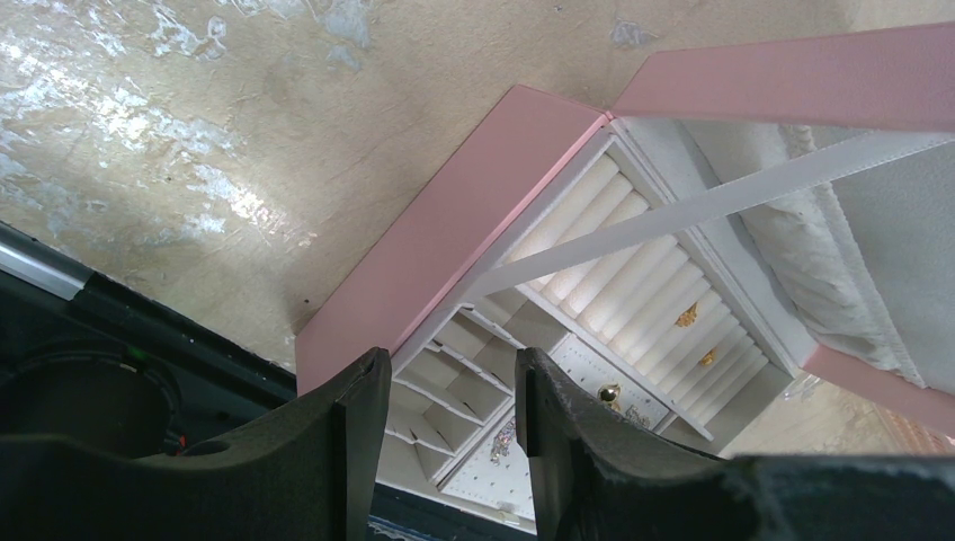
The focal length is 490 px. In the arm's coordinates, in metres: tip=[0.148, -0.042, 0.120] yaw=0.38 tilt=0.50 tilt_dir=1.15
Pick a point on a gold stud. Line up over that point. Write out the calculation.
Gold stud: at (687, 316)
Going straight down, the gripper lands at: (419, 288)
Gap right in the picture ≈ 0.138 m
Gap up in the picture ≈ -0.042 m
Picture right, in the arm's axes = (cos(yaw), sin(yaw)) = (cos(0.38), sin(0.38)) = (0.929, 0.371)
Picture up, in the arm's axes = (-sin(yaw), cos(yaw)) = (-0.371, 0.929)
Move = gap right × picture right + gap up × picture up = 0.138 × (0.929, 0.371) + (-0.042) × (-0.371, 0.929) = (0.144, 0.012) m
New position = tip + move = (0.148, -0.042) + (0.144, 0.012) = (0.292, -0.030) m
Length of the move = √(0.144² + 0.012²) = 0.144 m
Lined up to begin with (within 0.02 m)? 0.144 ≥ 0.02, so no
